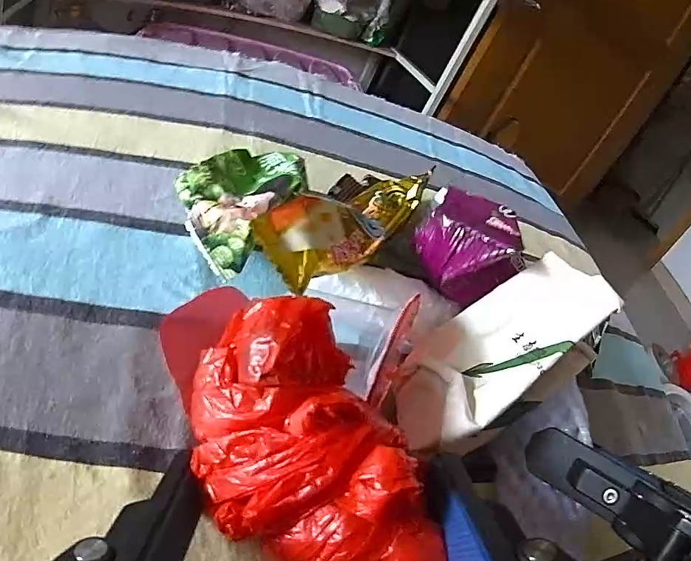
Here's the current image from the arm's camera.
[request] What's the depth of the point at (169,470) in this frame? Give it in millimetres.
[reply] 96mm.
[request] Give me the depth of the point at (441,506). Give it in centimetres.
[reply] 9.6cm.
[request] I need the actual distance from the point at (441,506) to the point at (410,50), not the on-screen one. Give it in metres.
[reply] 1.305m.
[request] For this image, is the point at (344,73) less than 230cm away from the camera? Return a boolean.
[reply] True
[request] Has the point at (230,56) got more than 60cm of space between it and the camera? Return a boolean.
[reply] False
